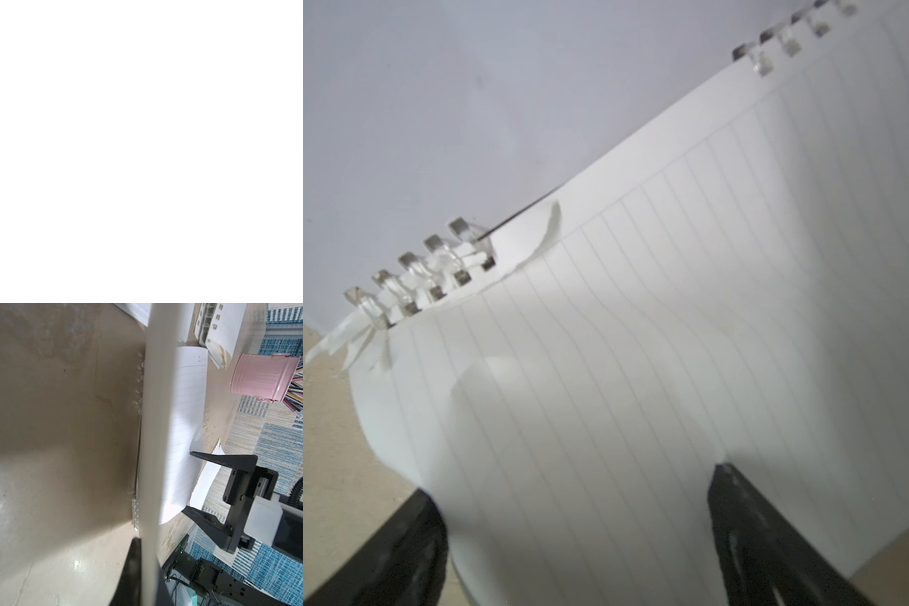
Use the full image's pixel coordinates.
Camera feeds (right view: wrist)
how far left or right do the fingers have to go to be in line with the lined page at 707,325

About 3.5 cm to the right, I think.

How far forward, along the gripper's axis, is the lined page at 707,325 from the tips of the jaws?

It's 2.2 cm.

